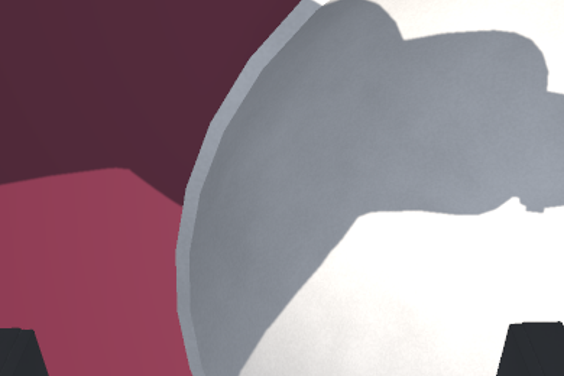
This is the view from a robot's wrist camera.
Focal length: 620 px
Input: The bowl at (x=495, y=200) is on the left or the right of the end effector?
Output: right
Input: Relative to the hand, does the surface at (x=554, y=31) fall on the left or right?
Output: right
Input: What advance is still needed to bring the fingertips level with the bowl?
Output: approximately 6.0cm
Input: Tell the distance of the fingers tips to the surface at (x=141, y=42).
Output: approximately 10.6cm
